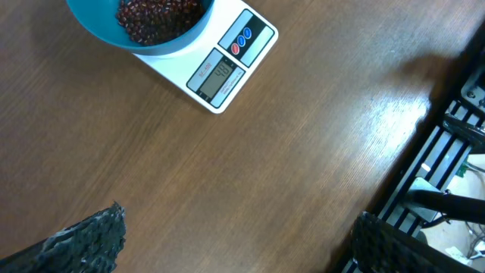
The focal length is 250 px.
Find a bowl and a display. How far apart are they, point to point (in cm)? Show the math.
Bowl: pixel (93, 11), depth ≈ 28.5 cm
Display: pixel (221, 73), depth ≈ 34.4 cm
Gap across the image ≈ 15.6 cm
Depth gap = 34.4 − 28.5 = 5.9 cm
Distance = √(gap across the image² + depth gap²) = √(15.6² + 5.9²) = 16.7 cm
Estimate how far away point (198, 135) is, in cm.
35.5
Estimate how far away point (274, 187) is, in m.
0.353
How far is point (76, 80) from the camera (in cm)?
35.4
